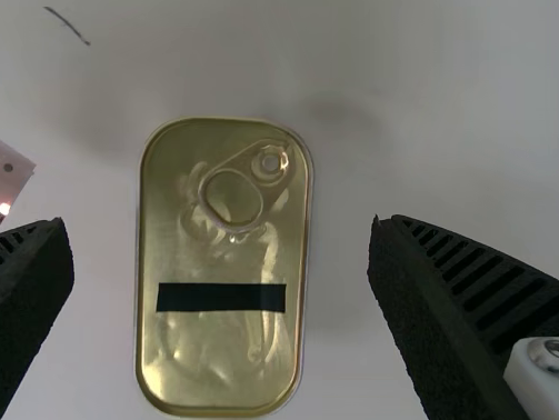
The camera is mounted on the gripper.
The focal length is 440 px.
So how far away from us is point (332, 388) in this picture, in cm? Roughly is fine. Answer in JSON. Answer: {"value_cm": 21}
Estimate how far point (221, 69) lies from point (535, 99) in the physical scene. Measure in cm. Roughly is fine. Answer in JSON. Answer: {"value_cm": 14}
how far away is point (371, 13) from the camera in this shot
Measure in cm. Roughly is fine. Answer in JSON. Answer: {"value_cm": 19}
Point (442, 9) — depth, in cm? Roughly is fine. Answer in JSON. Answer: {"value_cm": 19}
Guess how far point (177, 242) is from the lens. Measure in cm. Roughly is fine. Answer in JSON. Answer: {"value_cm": 18}
